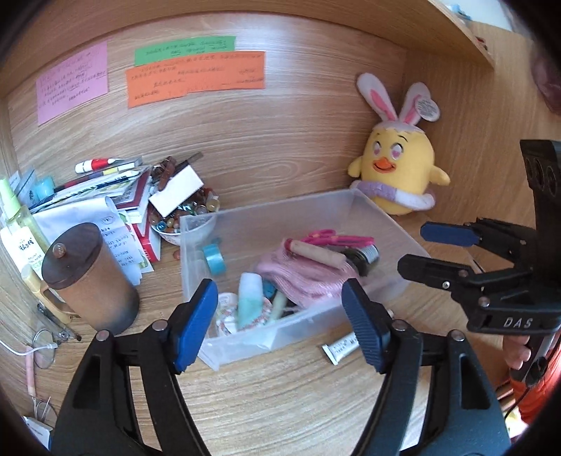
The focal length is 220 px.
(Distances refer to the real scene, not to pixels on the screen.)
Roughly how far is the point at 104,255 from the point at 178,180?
0.440 ft

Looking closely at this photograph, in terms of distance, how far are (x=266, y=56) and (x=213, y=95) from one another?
0.333 feet

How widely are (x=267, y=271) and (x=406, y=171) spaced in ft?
0.918

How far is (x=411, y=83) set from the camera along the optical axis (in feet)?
1.047

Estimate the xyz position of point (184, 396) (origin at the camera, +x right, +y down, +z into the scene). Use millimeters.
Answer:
(-92, 167, 145)

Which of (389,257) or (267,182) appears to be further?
(267,182)

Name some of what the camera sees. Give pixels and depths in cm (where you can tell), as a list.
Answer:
- teal tube (250, 298): 19.8 cm
- brown lidded jar (91, 281)
- spray bottle (18, 225)
- clear plastic bin (386, 220)

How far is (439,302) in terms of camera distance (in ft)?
0.756

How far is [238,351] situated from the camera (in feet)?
0.524

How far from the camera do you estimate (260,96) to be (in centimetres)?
29.0

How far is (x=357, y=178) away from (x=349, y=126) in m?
0.122

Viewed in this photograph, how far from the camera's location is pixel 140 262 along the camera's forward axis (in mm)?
249

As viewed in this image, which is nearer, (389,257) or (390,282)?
(390,282)

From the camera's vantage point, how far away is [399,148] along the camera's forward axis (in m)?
0.306

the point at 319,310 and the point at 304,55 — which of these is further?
the point at 304,55

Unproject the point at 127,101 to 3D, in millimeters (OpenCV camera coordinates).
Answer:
(-215, -176, 209)

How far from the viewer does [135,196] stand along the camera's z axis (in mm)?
211

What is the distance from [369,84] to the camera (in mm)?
307
